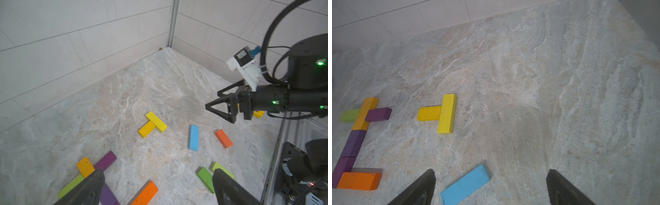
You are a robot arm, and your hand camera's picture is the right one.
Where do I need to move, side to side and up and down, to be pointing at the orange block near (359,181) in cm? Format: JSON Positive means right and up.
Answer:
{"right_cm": -27.9, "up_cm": -14.7}
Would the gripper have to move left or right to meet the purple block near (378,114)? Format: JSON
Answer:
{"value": "left"}
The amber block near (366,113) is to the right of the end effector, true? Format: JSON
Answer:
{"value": false}
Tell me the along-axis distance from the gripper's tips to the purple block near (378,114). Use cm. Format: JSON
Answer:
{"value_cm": 20.3}
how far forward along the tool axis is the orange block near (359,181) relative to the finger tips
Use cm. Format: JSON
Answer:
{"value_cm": 8.7}
